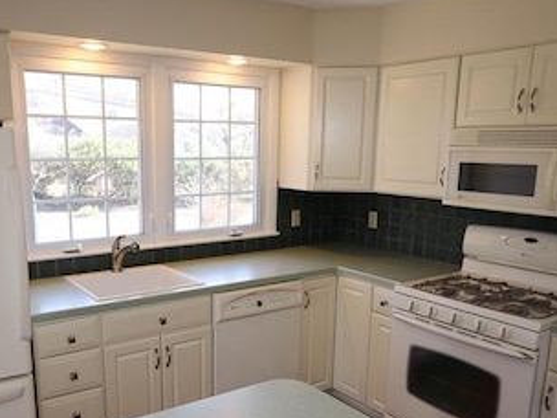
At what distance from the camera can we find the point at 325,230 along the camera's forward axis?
12.9 ft

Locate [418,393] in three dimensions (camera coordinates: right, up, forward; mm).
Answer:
(701, -933, 2715)

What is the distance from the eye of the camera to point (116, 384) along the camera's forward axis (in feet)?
8.04

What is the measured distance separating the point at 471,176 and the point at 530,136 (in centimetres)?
35

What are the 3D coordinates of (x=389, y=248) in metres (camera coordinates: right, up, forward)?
(0.73, -0.28, 3.69)

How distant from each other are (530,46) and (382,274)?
1.30 metres

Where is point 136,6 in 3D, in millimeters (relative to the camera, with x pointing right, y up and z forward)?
(-683, 954, 2657)

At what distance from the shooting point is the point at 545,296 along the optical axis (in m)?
2.67

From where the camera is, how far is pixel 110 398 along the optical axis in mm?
2440

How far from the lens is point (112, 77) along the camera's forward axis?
2.95 m

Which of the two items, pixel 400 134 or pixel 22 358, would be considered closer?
pixel 22 358

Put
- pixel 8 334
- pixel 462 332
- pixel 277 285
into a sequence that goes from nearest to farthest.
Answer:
pixel 8 334 → pixel 462 332 → pixel 277 285

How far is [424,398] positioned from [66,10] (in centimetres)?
248

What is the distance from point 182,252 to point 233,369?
792mm

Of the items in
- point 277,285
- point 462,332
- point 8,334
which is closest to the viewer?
point 8,334

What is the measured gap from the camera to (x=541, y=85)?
264cm

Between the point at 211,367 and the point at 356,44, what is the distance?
6.61 ft

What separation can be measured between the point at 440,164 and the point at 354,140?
55cm

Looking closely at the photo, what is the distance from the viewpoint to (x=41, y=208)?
109 inches

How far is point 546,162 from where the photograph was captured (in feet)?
8.37

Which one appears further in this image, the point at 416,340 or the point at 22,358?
the point at 416,340

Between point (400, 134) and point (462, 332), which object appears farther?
point (400, 134)

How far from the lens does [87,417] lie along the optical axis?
7.81ft
